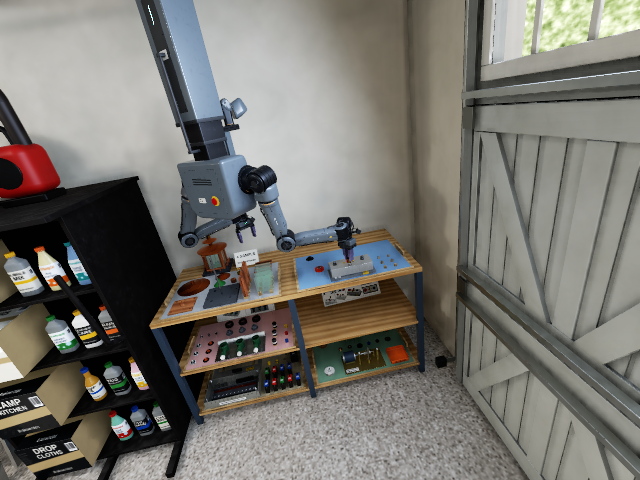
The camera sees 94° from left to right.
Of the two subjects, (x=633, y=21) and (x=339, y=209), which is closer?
(x=339, y=209)

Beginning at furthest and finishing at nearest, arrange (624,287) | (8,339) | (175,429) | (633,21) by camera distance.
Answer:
(633,21)
(175,429)
(8,339)
(624,287)

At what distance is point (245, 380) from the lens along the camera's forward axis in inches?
80.92

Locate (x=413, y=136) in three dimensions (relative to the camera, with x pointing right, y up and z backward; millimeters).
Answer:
(636, 704, -2036)

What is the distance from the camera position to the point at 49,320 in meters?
1.496

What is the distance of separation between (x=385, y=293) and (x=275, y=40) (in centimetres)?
177.0

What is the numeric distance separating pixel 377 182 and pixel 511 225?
3.615ft

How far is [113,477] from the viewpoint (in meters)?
1.721

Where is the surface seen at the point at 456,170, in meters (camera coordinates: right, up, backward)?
(0.731, 0.372, -1.603)

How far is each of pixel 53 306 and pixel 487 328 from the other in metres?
2.753

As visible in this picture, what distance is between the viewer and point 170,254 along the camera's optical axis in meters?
2.152

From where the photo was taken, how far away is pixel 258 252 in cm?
223.9

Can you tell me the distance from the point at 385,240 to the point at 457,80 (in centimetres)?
101.8

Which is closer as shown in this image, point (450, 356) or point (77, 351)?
point (77, 351)

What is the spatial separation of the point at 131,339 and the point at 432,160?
196.1 centimetres

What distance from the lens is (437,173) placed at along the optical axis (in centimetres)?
181.2

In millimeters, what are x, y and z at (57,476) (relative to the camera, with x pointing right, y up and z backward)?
(-1559, -1405, -1779)

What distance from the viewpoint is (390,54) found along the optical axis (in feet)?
6.086

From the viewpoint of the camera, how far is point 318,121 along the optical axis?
1.946 meters

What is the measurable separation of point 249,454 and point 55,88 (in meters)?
2.354

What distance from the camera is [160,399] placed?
1.686m

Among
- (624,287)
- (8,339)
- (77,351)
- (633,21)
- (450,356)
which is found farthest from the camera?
(633,21)
